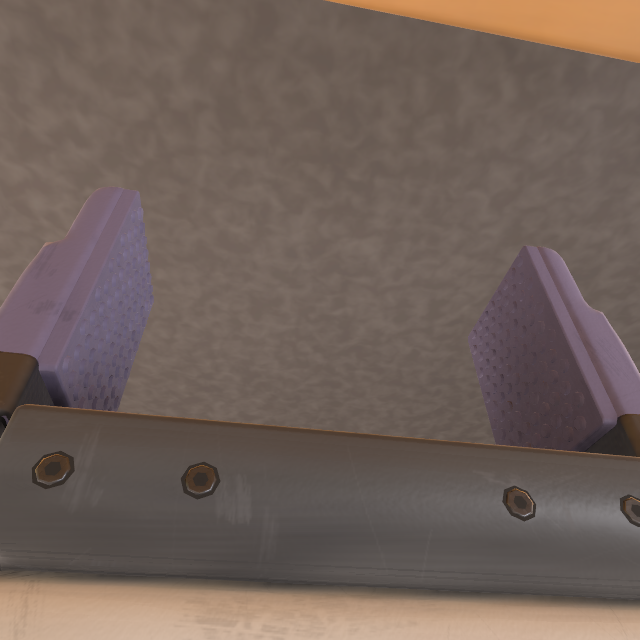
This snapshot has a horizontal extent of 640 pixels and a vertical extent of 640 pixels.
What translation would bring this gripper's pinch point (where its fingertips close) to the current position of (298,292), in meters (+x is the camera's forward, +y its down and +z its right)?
(1.114, -0.059, -0.058)

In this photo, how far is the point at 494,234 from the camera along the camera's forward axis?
1105 millimetres

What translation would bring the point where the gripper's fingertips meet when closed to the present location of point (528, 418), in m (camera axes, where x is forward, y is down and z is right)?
(-0.019, 0.035, 0.047)

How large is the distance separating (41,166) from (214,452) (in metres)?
1.12

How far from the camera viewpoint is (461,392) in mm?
1582

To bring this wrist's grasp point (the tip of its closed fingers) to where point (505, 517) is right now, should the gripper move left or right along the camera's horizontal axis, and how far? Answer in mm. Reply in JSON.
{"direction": "right", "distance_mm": 23}

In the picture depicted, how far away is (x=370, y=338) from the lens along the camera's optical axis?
1380 millimetres

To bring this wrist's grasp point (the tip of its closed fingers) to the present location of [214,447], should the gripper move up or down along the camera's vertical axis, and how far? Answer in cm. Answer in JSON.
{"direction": "down", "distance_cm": 3.0}

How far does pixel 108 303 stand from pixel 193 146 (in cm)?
94.0

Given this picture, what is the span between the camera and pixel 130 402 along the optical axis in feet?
5.36

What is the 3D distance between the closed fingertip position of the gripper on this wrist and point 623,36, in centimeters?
11.0

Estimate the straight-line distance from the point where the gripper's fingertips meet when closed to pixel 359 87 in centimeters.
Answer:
84.2

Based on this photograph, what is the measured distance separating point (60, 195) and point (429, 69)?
79.5 cm

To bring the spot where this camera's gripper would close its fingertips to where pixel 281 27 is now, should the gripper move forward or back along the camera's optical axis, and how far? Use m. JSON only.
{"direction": "forward", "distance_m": 0.663}

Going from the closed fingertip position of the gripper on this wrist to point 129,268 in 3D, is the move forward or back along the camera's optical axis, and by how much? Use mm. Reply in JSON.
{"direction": "back", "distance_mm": 23}

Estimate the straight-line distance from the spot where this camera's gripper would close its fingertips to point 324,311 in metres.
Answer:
1.17

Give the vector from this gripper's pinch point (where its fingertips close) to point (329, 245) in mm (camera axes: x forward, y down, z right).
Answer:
(1000, -164, 20)

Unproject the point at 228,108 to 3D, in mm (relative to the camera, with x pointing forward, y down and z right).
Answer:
(893, -395, -171)

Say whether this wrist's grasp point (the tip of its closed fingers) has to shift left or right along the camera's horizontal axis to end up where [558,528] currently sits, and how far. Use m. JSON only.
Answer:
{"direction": "right", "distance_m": 0.030}

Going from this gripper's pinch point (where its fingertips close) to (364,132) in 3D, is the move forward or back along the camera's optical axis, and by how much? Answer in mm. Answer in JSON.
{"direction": "forward", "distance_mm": 795}
